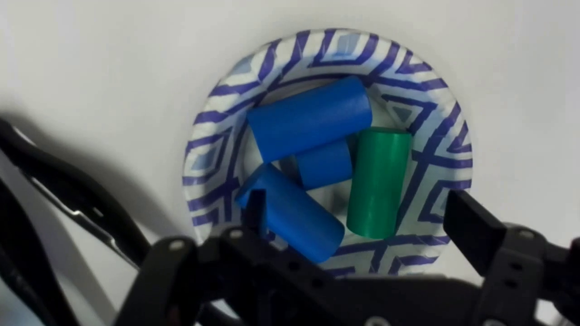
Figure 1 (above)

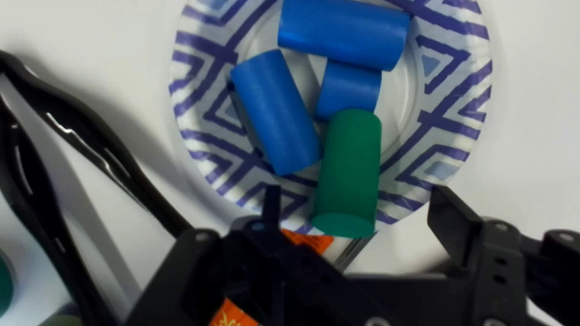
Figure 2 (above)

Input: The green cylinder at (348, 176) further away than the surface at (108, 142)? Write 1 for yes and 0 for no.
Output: 0
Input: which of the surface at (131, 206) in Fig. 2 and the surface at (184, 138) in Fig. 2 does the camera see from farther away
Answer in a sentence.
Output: The surface at (131, 206) in Fig. 2 is deeper.
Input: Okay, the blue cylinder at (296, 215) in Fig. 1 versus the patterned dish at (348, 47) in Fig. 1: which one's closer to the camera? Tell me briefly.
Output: The patterned dish, by the look of it.
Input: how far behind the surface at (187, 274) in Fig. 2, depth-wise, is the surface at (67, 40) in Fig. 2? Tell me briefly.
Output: Estimated 9.6 cm.
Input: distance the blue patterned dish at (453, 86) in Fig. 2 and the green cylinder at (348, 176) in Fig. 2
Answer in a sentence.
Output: It comes to 7.0 cm.
